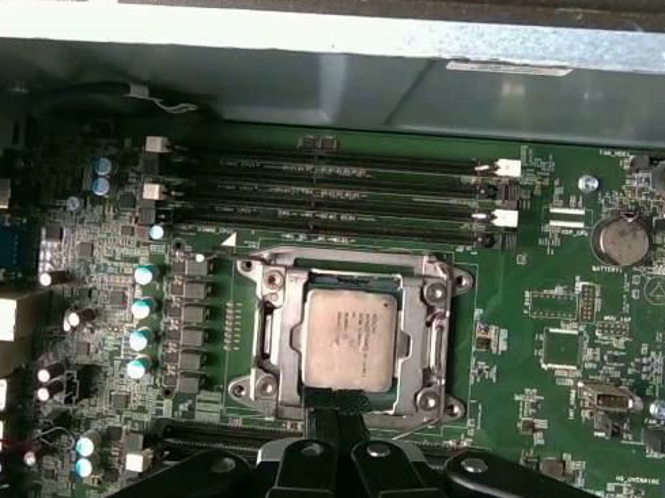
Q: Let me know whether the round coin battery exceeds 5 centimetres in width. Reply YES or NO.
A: NO
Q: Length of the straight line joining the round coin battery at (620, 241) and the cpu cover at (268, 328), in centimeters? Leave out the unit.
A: 15.5
